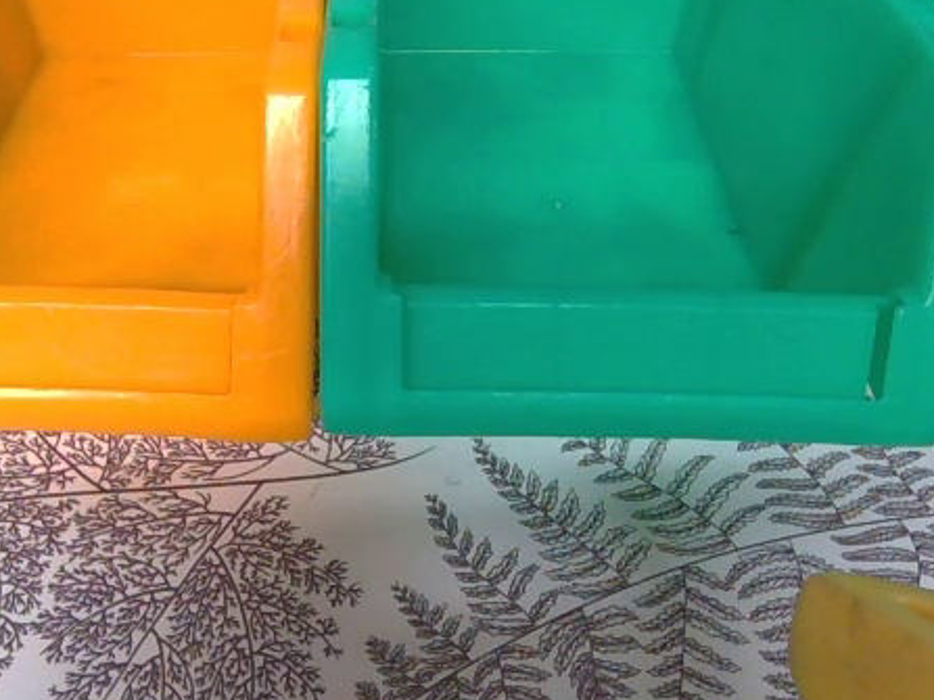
For the slowest grab of the green bin at x=646, y=122, should the gripper parked at the left or right edge of the picture be used? left
Which way, left or right, should you tell someone standing in front of the camera and facing it to turn so the orange-yellow bin at x=82, y=145 is straight ahead? right
